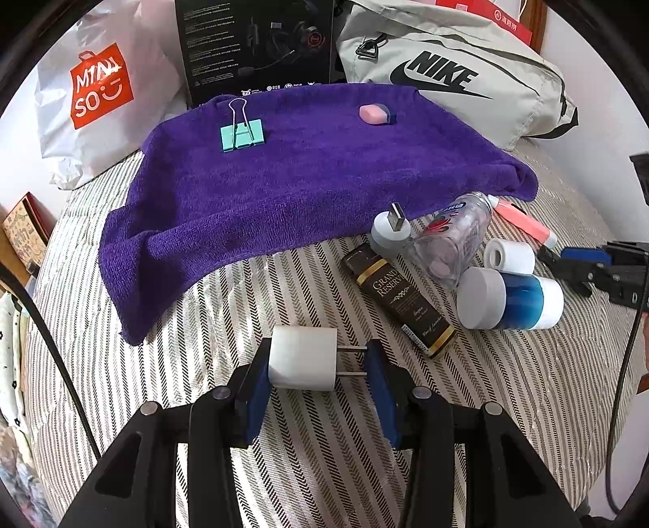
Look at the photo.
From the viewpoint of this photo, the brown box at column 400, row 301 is 13.1 centimeters away.
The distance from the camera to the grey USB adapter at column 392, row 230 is 13.9 centimeters.
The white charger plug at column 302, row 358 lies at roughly 10.0 centimeters from the camera.
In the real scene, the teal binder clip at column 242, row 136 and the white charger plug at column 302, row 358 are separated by 21.5 centimeters, point to point.
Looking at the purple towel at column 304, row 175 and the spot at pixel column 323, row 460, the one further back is the purple towel at column 304, row 175.
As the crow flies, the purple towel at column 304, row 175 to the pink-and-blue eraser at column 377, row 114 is 13.6 centimeters.
